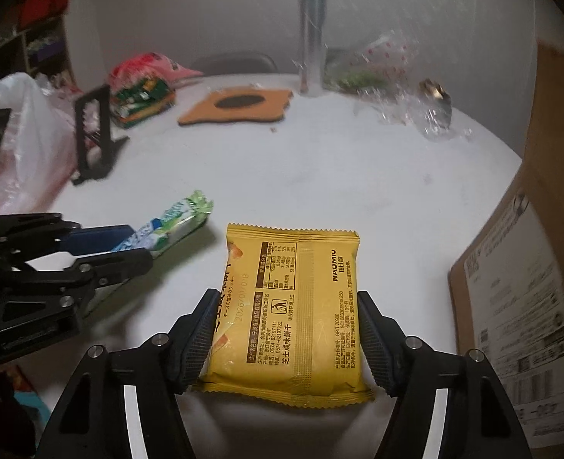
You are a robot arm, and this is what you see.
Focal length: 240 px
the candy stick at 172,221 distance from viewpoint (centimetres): 15
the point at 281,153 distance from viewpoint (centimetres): 27
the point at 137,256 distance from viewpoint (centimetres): 12
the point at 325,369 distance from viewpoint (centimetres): 9
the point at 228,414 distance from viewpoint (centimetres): 10
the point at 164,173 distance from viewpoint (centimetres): 26
